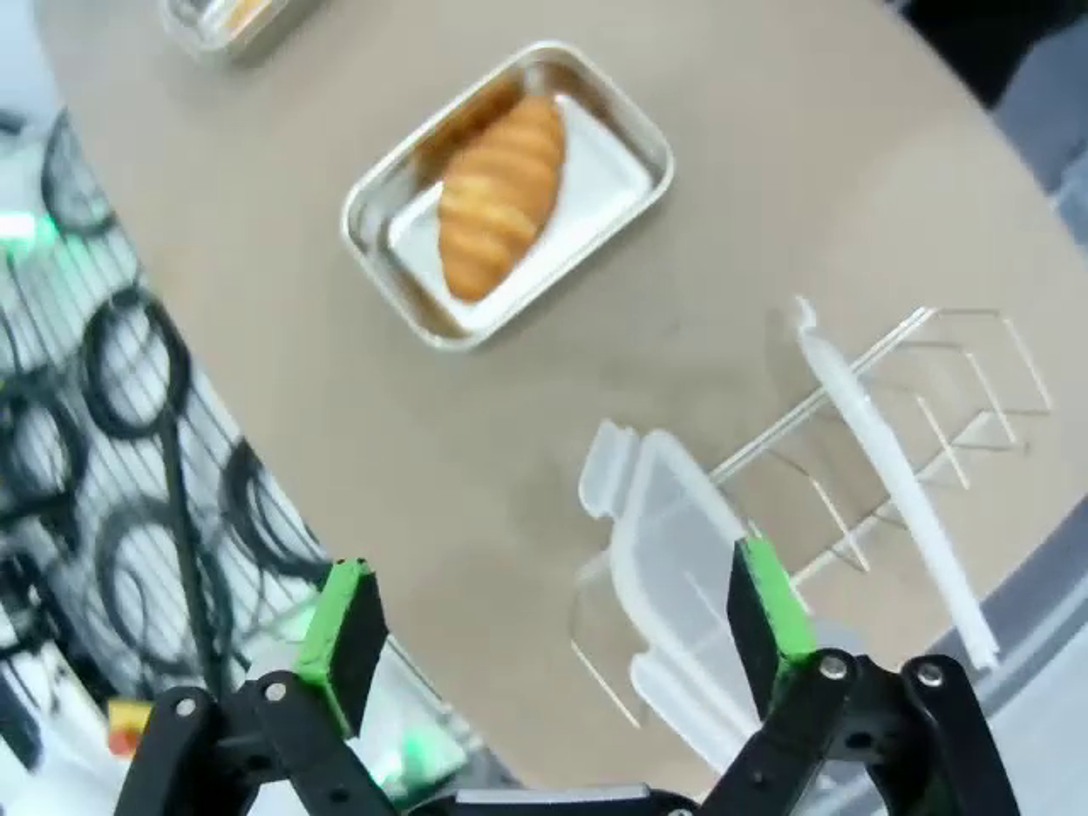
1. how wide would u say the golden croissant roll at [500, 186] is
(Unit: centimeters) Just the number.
6.9
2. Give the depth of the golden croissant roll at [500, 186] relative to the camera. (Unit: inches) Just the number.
13.7
